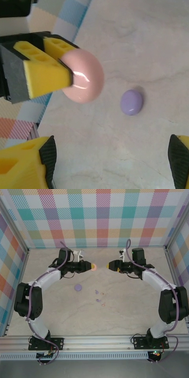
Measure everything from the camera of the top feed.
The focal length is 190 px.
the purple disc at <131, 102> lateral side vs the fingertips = right
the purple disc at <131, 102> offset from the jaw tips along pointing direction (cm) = 23
